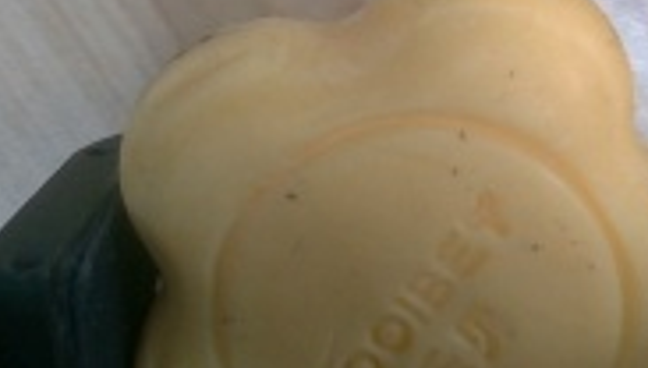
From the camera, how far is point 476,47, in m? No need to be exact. 0.06 m
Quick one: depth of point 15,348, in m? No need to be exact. 0.07 m
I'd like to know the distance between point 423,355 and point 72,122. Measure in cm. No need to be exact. 7 cm
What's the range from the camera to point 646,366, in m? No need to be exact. 0.06 m
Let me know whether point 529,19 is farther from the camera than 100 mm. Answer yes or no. no
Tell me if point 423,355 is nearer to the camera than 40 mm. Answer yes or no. no
